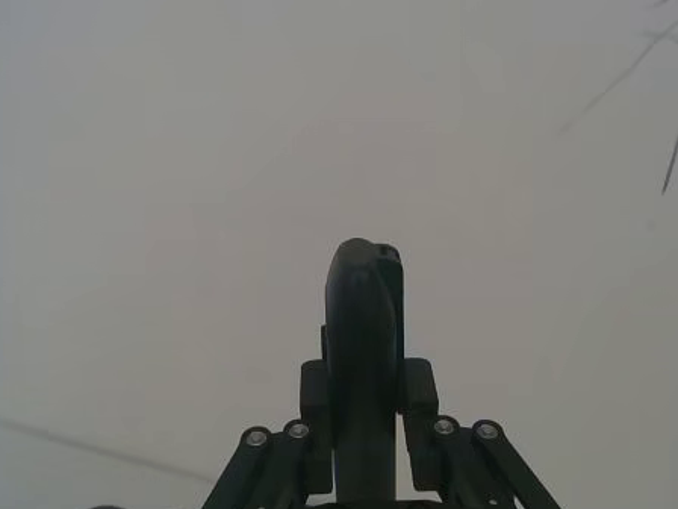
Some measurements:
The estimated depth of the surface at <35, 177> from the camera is 65.3 cm.
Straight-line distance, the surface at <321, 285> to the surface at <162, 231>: 17.9 cm.
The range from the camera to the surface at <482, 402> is 49.0 cm.
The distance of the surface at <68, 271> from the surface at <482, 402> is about 46.0 cm.
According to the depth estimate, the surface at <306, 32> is 49.8 cm from the camera.
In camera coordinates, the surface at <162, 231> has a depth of 59.3 cm.
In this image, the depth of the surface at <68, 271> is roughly 65.6 cm.
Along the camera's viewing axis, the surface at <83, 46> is 59.4 cm out.
